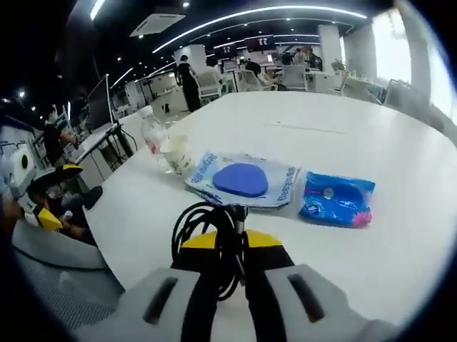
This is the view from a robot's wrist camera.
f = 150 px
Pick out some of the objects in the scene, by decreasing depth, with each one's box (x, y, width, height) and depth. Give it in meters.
1. computer monitor: [223, 60, 15, 13], 3.026 m
2. office chair: [195, 71, 27, 33], 2.671 m
3. computer monitor: [253, 54, 20, 12], 2.592 m
4. office chair: [281, 64, 27, 27], 2.422 m
5. office chair: [240, 70, 38, 22], 2.246 m
6. green potted plant: [331, 59, 15, 16], 2.055 m
7. office chair: [328, 71, 20, 25], 1.979 m
8. clear plastic bottle: [141, 106, 28, 49], 0.309 m
9. paper cup: [160, 135, 34, 40], 0.295 m
10. blue oval sponge: [213, 163, 55, 34], 0.281 m
11. blue tissue packet: [300, 172, 76, 56], 0.190 m

